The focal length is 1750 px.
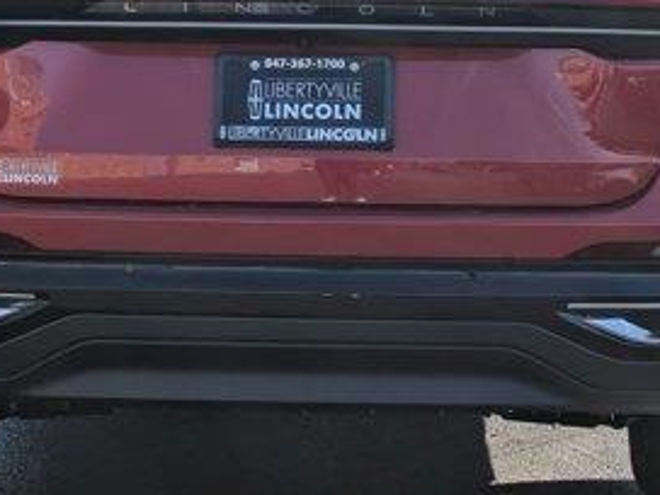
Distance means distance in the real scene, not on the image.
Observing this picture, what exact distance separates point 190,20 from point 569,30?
30.1 inches

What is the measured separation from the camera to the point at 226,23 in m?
3.51

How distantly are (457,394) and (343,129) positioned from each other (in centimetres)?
58

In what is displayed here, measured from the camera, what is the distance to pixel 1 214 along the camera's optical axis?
3555 millimetres

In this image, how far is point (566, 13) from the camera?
3521 mm

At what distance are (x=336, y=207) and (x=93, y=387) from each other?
2.04 feet

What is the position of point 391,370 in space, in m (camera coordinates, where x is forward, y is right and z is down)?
(3.58, 0.13, 0.25)

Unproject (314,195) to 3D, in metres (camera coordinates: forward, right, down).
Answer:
(3.53, -0.03, -0.11)

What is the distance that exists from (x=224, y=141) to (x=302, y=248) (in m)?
0.27

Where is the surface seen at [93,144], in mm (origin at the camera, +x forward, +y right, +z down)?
(3543, -479, -209)

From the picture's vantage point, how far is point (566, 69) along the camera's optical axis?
11.6 feet

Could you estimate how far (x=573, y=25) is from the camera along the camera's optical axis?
3521 millimetres

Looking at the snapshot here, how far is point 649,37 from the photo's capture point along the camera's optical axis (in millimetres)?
3549

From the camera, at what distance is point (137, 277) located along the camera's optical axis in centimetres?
353

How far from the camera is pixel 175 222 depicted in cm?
352

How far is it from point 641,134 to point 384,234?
565mm

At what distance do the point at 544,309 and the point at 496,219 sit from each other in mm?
203

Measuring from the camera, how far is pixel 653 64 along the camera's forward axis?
3.56 metres
